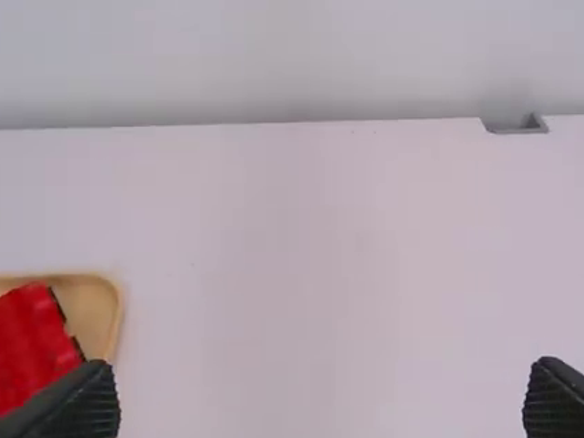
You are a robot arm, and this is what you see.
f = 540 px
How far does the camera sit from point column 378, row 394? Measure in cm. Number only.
34.3
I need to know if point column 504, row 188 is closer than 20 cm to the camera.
No
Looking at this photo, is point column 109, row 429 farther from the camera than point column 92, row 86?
No
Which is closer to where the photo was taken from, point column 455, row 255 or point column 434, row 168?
point column 455, row 255
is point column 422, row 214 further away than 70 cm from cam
No
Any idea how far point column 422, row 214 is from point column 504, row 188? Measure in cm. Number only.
8.8
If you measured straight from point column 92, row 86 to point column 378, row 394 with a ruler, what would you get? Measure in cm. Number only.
40.7
